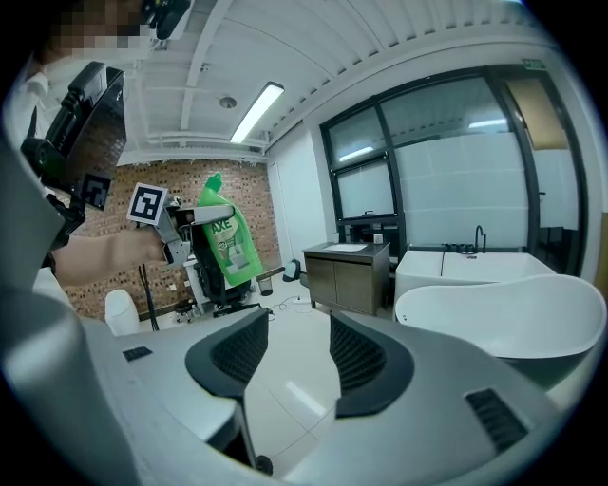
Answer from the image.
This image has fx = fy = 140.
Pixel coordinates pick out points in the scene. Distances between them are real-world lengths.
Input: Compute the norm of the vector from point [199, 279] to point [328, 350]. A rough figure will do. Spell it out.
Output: One hundred forty-three centimetres
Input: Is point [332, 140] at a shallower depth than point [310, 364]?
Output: No
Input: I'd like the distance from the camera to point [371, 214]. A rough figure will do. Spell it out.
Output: One hundred seventy-five centimetres
